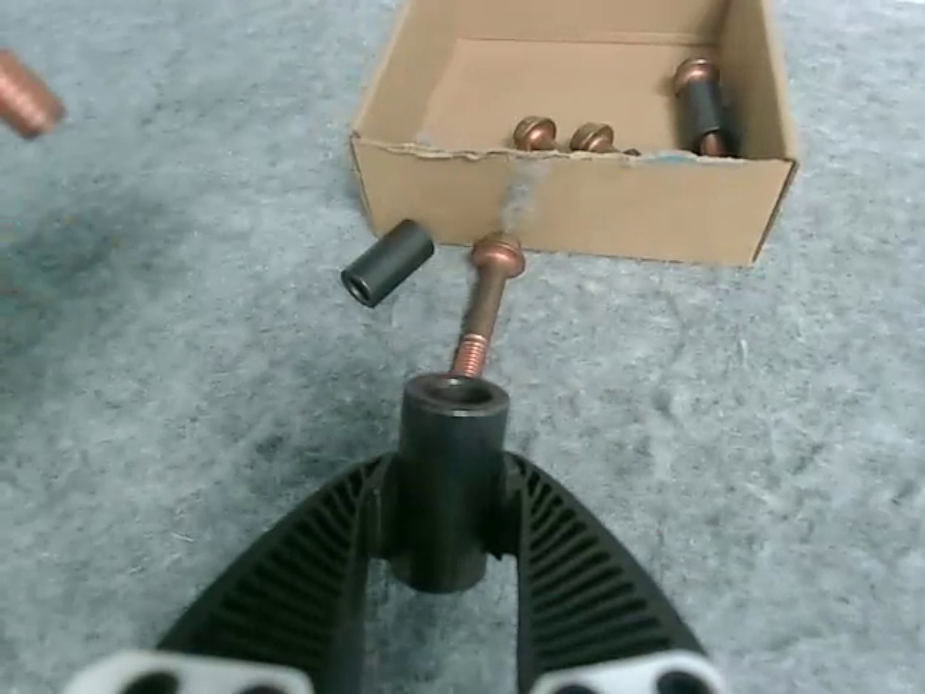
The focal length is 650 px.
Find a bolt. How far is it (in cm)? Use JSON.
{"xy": [535, 133], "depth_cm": 27.5}
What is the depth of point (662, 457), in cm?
20.6
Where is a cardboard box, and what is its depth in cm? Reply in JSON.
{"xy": [470, 65], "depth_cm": 33.6}
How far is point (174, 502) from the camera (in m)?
0.21
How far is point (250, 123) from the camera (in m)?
0.32
